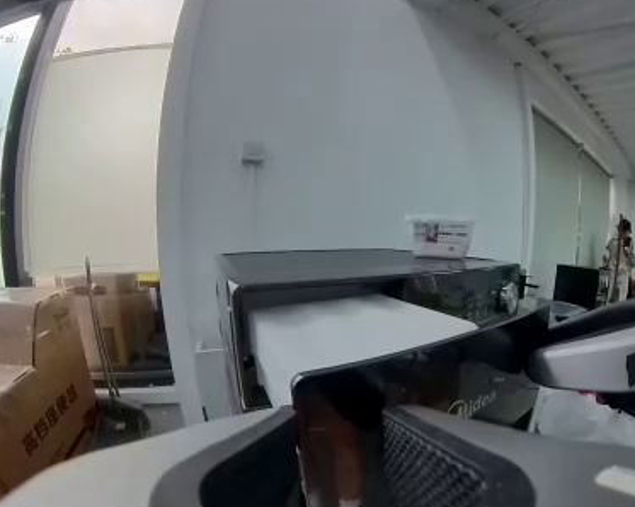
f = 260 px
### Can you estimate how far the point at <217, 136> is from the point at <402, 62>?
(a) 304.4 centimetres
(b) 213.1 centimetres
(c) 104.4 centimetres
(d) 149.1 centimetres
c

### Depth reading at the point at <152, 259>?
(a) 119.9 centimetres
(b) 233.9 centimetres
a

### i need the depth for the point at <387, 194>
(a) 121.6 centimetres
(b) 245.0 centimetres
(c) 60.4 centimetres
a

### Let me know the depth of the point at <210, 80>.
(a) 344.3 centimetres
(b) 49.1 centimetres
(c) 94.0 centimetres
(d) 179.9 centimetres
c

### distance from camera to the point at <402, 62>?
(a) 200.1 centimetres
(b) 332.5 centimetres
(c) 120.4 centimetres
c

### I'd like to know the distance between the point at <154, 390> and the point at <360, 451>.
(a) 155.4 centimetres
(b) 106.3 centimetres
a

